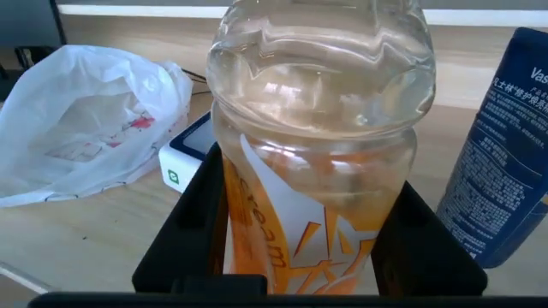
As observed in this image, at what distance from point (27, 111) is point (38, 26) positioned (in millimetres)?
303

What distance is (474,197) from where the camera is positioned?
20.6 cm

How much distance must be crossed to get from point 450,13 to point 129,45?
71.0 centimetres

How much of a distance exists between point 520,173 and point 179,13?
53.4 centimetres

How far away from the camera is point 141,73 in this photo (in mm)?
514

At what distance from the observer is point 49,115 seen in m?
0.485

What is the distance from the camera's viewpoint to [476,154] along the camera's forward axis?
20.6cm

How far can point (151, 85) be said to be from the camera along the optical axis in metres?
0.520

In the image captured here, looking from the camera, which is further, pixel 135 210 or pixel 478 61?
pixel 478 61

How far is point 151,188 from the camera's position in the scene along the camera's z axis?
36.4 centimetres

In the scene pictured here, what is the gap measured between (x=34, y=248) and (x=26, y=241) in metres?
0.019

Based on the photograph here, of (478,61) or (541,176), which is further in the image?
(478,61)

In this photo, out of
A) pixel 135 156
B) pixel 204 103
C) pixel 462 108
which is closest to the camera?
pixel 135 156

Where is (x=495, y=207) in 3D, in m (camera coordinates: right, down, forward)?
(0.158, 0.038, 0.195)

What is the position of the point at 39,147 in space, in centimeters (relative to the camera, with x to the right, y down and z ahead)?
(-37.7, -1.1, 45.4)

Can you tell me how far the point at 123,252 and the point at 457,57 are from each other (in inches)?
20.93

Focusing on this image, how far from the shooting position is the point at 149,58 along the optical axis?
2.390ft

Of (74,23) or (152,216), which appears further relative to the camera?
(74,23)

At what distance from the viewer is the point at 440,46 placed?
441 millimetres

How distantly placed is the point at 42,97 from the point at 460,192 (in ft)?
1.994

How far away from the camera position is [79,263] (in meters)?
0.283

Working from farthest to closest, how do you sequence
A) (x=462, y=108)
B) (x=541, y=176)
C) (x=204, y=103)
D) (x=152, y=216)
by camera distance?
1. (x=204, y=103)
2. (x=462, y=108)
3. (x=152, y=216)
4. (x=541, y=176)

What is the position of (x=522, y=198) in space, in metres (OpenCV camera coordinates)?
(0.163, 0.029, 0.180)
